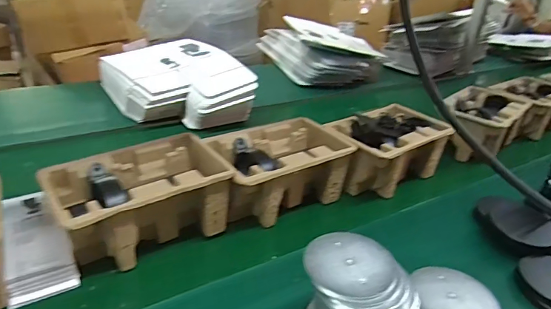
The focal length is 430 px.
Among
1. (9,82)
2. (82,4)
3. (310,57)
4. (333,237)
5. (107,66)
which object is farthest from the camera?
(9,82)

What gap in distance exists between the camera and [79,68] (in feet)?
5.054

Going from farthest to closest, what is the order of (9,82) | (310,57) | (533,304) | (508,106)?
1. (9,82)
2. (310,57)
3. (508,106)
4. (533,304)

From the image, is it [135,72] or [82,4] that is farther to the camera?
[82,4]

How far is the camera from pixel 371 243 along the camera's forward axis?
18.35 inches

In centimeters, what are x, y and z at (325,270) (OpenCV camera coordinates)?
(5.1, 11.9, 43.4)

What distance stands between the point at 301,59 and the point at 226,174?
82.3 centimetres

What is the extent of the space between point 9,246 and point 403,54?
131.1 cm

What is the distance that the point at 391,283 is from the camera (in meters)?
0.423

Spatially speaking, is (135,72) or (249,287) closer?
(249,287)

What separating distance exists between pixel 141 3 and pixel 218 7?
1.206 feet

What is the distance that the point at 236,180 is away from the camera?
57.8 centimetres

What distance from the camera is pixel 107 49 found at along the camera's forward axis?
1.561m

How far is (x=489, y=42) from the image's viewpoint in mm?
1779

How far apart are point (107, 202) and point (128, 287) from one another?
4.37 inches

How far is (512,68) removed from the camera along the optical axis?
177.2 cm

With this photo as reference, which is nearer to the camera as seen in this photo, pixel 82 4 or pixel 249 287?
pixel 249 287

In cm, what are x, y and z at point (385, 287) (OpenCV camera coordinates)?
(10.7, 13.1, 41.7)

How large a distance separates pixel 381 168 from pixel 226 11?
1.552 meters

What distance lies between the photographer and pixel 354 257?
0.448 metres

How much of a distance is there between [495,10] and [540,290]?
1.811 metres

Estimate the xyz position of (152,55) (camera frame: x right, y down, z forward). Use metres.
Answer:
(-0.308, -0.250, 1.070)

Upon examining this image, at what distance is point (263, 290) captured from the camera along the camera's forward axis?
1.640 ft
